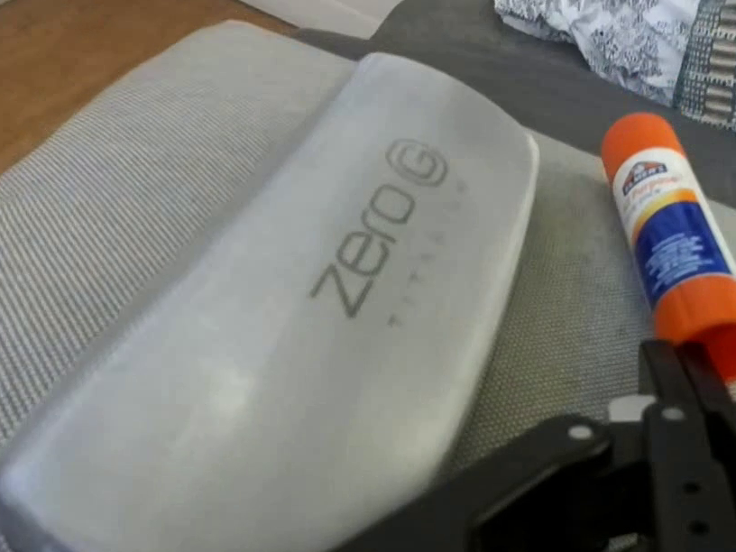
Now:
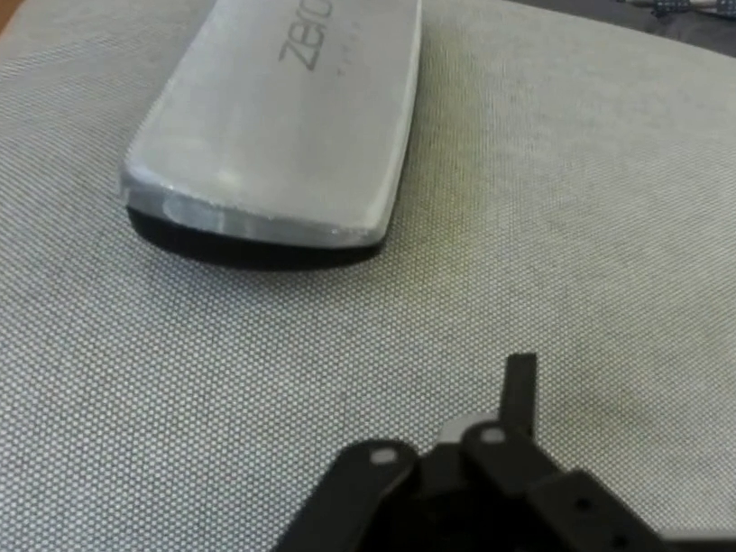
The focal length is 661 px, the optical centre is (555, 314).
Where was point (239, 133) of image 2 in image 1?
[202, 425]
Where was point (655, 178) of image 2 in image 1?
out of view
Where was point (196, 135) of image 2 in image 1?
[132, 426]
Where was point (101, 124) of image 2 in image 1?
[86, 295]
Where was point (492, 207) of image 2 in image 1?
hidden
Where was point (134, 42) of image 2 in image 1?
[186, 173]
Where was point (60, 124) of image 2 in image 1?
[37, 285]
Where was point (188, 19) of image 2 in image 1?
[260, 153]
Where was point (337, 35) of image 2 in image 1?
[407, 254]
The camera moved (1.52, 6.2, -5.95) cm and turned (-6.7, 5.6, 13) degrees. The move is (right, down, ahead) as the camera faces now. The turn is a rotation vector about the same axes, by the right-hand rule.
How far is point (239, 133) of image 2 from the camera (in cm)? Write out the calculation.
In image 1: (202, 425)
Lens distortion: small
With the camera's turn undone = (202, 425) rotated by (6.7, -5.6, -13) degrees = (150, 438)
Disparity in y = 438 - 133 = 305 px
Pixels from centre = 438 - 314 = 124 px
Depth = (focal length · move down - pixels from centre · move ahead) / disparity = (661 · 6.2 - 124 · (-5.95)) / 305 = (4098.2 - (-737.8)) / 305 = 4836 / 305 = 15.9 cm
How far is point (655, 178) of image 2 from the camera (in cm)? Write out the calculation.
In image 1: out of view, so can't triangulate
Estimated depth ≈ 24.7 cm
